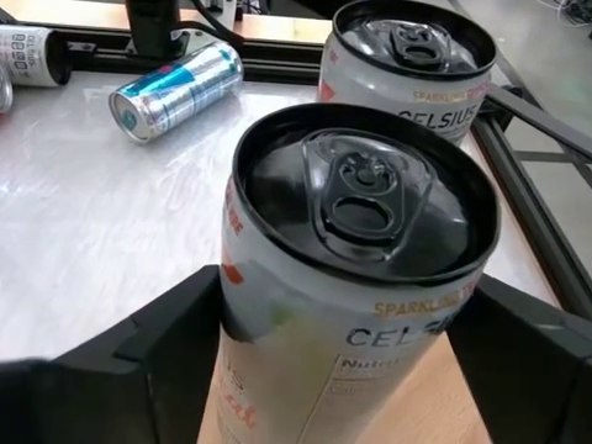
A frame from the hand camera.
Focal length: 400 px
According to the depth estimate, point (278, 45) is 491 millimetres from the camera.
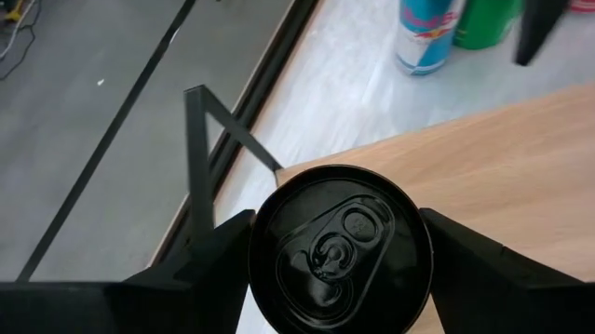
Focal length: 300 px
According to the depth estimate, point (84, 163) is 1633 millimetres from the camera.
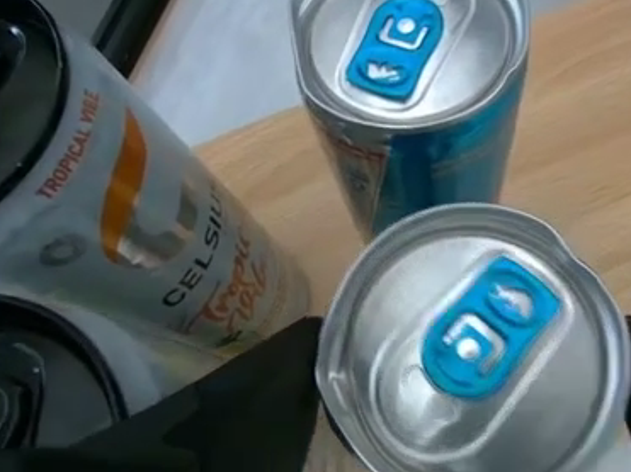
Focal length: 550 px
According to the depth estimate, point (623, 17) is 251 millimetres from the camera.
